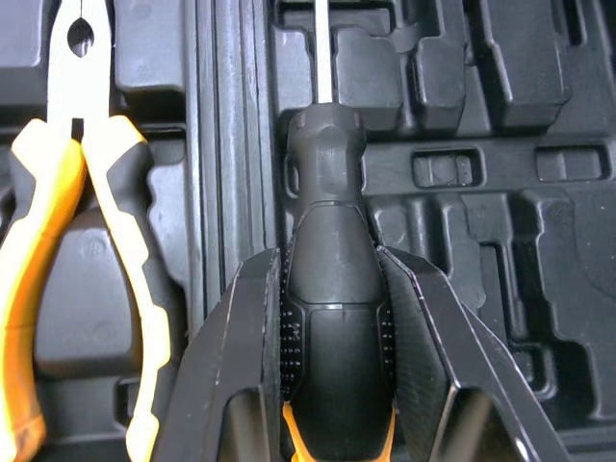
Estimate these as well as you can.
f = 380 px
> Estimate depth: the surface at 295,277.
around 8.2 centimeters
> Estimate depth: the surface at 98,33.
around 11.6 centimeters
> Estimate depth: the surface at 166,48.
around 11.6 centimeters
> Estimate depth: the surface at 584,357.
around 11.7 centimeters
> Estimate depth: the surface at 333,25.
around 13.2 centimeters
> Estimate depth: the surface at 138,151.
around 11.5 centimeters
